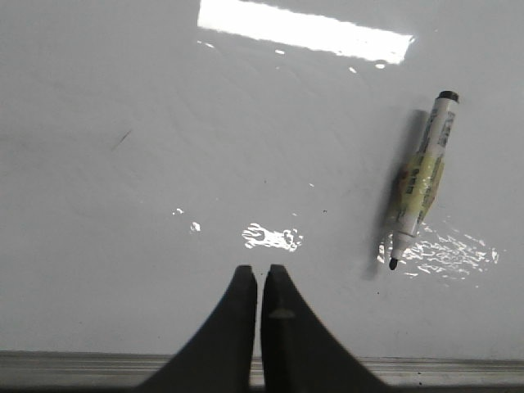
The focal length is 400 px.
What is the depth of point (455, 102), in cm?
28.0
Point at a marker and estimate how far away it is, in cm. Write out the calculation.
Position in the image: (419, 183)
Opposite edges: (392, 270), (447, 91)
Apparent size = √((447 - 392)² + (270 - 91)²) = 187 px
True size ≈ 12.8 cm
Distance = focal length · true size / apparent size = 400 · 12.8 / 187 = 27.4 cm
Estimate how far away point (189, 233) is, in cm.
24.3
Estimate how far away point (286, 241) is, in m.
0.260
